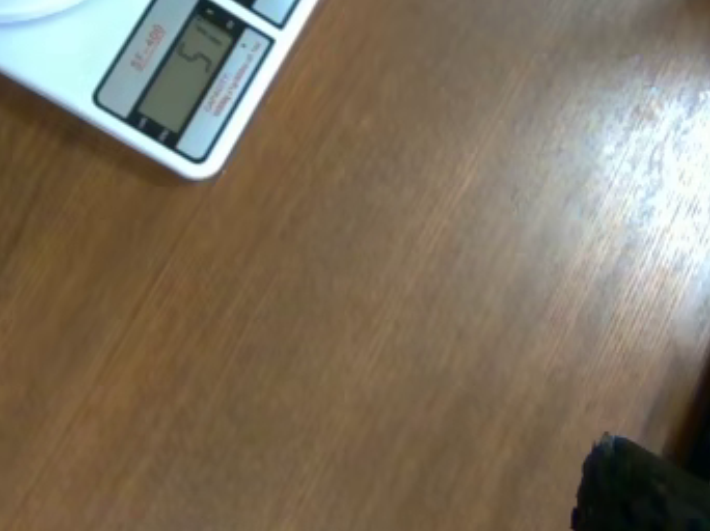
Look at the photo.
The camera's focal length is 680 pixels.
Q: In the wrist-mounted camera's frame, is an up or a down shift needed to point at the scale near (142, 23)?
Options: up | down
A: up
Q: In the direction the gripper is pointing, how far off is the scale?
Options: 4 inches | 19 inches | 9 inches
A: 9 inches
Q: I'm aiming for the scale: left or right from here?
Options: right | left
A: left
